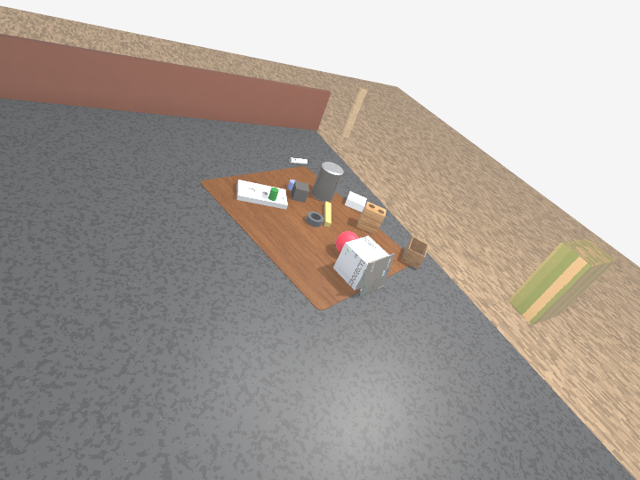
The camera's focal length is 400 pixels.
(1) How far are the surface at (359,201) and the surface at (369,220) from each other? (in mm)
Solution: 122
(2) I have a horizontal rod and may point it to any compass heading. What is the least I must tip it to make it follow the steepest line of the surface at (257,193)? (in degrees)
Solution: 2
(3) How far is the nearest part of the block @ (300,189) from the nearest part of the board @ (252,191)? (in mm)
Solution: 23
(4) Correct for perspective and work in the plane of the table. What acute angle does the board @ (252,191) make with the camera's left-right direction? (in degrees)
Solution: 9
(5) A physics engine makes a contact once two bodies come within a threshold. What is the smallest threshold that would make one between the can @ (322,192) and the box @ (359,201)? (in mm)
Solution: 44
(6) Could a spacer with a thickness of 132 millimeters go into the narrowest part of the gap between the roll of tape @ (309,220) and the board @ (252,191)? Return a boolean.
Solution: false
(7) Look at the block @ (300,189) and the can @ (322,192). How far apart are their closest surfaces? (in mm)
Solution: 28
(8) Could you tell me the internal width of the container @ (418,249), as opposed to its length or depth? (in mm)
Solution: 47
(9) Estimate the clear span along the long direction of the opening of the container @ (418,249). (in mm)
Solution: 70
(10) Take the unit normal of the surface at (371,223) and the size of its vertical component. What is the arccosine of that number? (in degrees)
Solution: 90
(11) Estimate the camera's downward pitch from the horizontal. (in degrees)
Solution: 35
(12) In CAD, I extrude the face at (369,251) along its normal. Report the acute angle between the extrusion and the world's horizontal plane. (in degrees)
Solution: 90
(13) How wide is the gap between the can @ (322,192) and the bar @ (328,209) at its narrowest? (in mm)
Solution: 15
